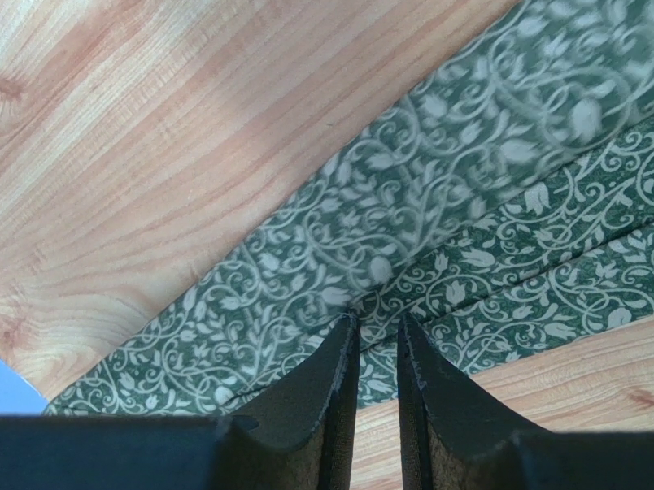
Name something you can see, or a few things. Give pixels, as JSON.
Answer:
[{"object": "patterned tie", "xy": [538, 194]}]

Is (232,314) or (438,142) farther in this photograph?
(232,314)

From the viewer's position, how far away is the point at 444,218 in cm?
12.9

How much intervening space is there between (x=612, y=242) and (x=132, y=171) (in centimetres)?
13.0

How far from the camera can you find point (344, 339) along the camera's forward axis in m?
0.119

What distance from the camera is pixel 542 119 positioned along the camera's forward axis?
11.1cm

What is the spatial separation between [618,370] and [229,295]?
0.115 metres

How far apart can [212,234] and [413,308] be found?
6.3cm

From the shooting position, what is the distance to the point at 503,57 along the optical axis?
0.353 feet

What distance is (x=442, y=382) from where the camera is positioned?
0.092 meters

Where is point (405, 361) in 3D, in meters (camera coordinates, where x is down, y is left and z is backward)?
(0.026, -0.018, -0.116)

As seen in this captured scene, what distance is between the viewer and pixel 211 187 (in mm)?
151

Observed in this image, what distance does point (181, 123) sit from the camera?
0.144 m

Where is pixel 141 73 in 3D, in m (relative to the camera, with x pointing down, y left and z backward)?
(-0.044, 0.047, -0.141)

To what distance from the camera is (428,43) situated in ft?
0.368

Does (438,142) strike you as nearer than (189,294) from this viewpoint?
Yes

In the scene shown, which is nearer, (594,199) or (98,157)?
(594,199)

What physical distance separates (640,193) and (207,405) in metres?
0.158
